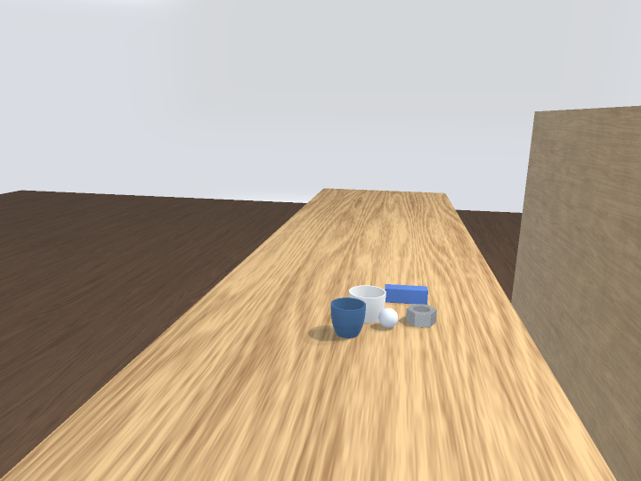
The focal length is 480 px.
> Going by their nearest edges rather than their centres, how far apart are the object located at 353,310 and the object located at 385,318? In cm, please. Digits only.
2.8
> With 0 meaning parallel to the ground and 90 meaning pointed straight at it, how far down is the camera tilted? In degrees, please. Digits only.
14
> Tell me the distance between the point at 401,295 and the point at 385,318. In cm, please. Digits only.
11.1
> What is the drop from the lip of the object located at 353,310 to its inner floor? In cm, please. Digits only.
3.9
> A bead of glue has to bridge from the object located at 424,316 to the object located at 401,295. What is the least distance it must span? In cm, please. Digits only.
5.0
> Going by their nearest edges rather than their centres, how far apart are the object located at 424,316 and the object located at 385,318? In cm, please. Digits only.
2.2
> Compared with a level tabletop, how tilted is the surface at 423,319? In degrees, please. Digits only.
89
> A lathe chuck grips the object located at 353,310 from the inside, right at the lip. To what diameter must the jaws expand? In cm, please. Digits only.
4.3
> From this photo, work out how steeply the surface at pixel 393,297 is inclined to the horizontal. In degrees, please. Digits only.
90
